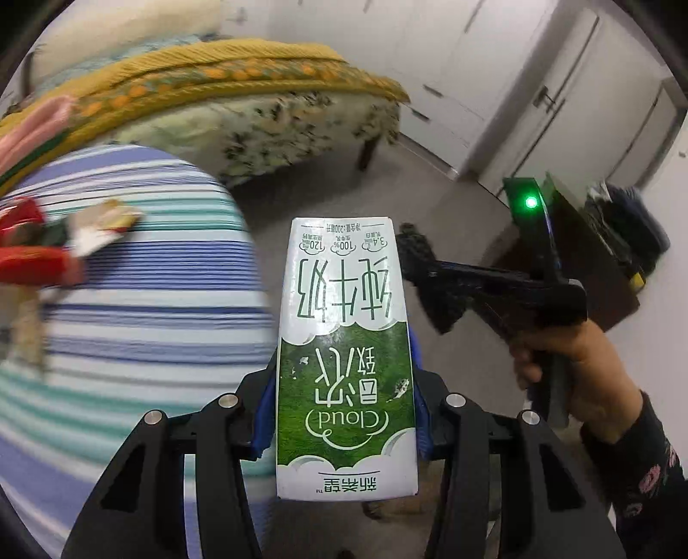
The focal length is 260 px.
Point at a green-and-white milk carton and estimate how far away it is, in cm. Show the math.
Pixel: (345, 381)
Edges: (278, 359), (410, 358)
Span in the image = √((410 − 278)² + (359 − 358)²) = 132 px
True span ≈ 5.1 cm
Distance = focal length × true span ÷ span in the image = 260 × 5.1 ÷ 132 = 10.0 cm
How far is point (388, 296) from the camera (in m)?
0.109
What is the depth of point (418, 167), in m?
1.528
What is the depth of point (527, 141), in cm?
134.2
